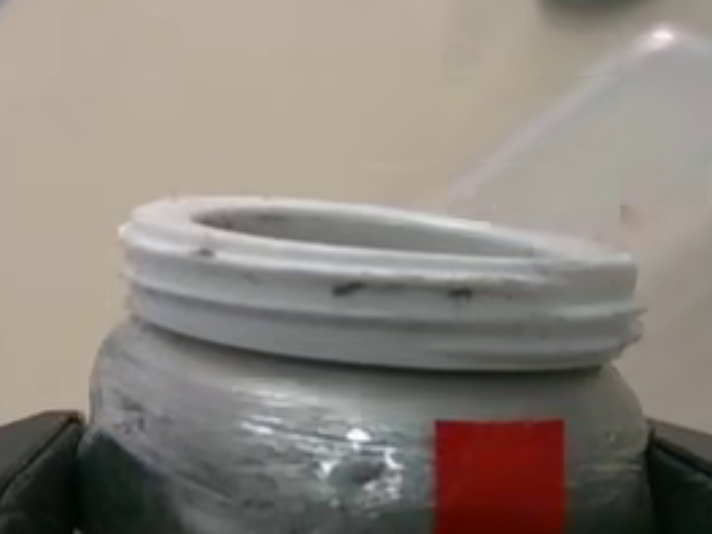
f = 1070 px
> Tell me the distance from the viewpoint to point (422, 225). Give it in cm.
Approx. 9.6 centimetres.
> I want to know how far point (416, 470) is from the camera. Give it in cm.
Approx. 7.3 centimetres.
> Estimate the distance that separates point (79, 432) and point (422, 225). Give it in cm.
Approx. 3.6 centimetres.
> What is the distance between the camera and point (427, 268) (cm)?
Approx. 7.8 centimetres.
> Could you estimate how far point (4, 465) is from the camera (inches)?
Approx. 3.2 inches.
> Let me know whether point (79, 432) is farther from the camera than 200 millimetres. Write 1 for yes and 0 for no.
0
